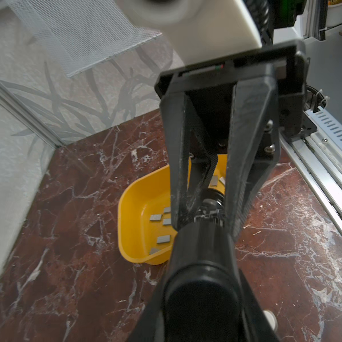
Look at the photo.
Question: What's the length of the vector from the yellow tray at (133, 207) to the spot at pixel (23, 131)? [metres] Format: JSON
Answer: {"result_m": 0.572}

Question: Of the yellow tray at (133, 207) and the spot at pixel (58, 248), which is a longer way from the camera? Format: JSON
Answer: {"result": "spot at pixel (58, 248)"}

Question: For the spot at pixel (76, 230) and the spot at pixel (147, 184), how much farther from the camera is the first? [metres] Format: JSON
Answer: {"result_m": 0.074}

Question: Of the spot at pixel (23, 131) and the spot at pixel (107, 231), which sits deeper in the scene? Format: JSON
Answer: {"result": "spot at pixel (23, 131)"}

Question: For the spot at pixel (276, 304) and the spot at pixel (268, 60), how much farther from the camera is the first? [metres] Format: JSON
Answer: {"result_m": 0.151}

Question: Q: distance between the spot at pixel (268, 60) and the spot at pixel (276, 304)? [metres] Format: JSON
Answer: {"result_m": 0.300}

